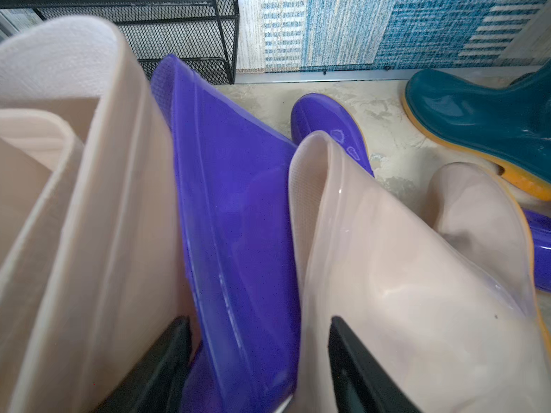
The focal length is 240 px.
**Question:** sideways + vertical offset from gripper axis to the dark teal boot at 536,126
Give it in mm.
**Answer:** right 318 millimeters, up 32 millimeters

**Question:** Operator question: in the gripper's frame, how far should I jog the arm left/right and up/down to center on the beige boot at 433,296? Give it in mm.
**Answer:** right 115 millimeters, down 40 millimeters

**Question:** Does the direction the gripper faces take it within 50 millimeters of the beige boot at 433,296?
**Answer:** no

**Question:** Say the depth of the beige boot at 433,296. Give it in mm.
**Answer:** around 158 millimeters

